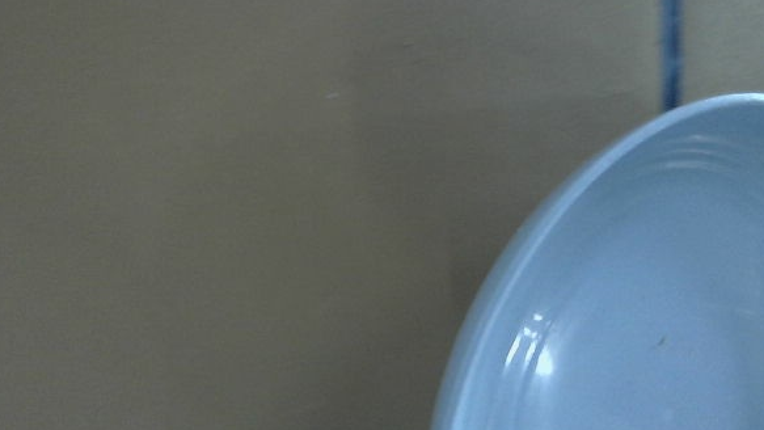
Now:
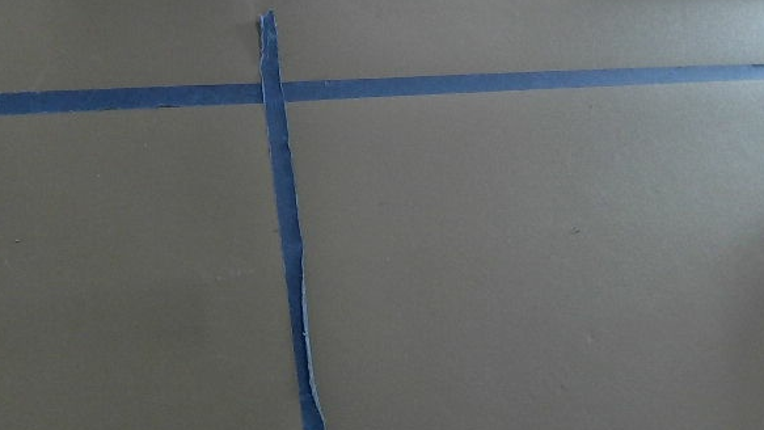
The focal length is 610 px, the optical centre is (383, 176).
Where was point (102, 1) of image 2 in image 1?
out of view
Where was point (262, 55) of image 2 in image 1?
out of view
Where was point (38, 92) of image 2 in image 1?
out of view
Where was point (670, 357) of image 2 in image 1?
hidden
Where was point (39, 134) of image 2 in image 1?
out of view
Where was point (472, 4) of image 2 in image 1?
out of view
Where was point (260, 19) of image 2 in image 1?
out of view
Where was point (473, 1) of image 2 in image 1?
out of view
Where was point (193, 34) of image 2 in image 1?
out of view
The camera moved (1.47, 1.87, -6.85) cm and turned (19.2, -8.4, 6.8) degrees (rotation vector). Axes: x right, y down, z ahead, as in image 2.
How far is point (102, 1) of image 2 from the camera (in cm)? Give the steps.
Match in image 1: out of view, so can't triangulate
Estimated depth ≈ 27.2 cm
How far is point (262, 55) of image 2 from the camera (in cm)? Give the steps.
Match in image 1: out of view, so can't triangulate
Estimated depth ≈ 28.6 cm
